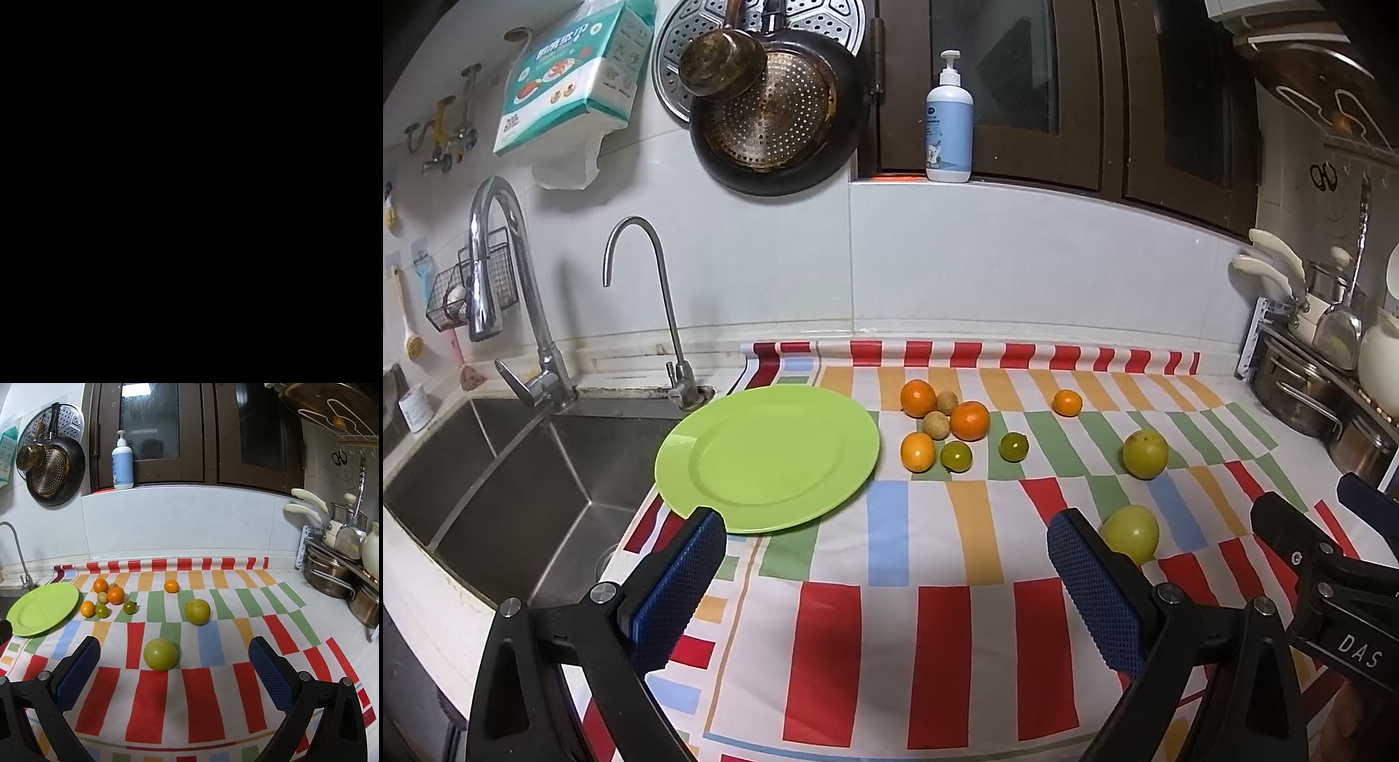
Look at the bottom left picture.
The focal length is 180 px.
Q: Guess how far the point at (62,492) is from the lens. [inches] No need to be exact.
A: About 15 in
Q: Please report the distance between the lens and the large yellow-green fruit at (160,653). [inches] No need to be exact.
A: About 9 in
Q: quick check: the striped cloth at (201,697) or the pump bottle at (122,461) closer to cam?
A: The striped cloth
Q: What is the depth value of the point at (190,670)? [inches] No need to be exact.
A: About 10 in
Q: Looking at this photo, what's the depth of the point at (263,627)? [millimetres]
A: About 329 mm
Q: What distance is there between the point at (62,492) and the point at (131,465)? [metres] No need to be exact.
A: About 0.21 m
